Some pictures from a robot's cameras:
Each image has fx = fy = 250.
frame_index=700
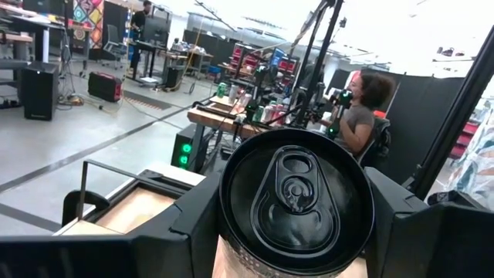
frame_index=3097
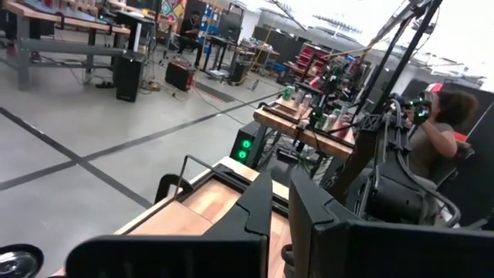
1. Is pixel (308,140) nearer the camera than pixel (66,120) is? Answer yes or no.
yes
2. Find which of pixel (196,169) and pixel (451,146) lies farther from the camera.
Pixel (196,169), by depth.
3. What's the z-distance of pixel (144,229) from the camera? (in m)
Estimated at 0.51 m.
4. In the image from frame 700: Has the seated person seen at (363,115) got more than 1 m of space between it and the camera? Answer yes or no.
yes
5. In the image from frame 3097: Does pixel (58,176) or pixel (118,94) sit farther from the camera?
Pixel (118,94), it's more distant.
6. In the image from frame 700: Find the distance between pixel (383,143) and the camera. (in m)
Maybe 2.18 m.
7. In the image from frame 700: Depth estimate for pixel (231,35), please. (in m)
I'd estimate 5.32 m.
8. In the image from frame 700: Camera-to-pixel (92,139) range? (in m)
Pixel (92,139) sits about 2.81 m away.
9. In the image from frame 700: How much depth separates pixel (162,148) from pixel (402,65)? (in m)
Just about 1.66 m.
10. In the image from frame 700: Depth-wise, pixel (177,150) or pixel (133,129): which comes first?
The closer one is pixel (177,150).
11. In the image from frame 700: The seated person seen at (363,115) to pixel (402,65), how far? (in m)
Around 3.69 m, point to point.
